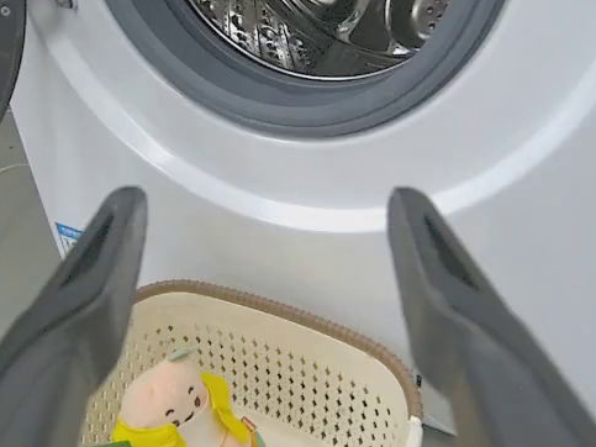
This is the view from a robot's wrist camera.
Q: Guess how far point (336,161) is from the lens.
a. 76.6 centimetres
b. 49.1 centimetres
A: b
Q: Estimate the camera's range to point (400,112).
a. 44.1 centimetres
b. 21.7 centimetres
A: a
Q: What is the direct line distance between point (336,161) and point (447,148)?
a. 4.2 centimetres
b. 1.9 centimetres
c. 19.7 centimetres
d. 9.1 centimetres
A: d
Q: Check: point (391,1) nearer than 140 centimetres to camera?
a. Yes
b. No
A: a
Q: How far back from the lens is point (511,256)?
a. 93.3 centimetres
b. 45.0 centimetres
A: b
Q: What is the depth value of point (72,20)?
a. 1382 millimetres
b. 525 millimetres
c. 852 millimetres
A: b
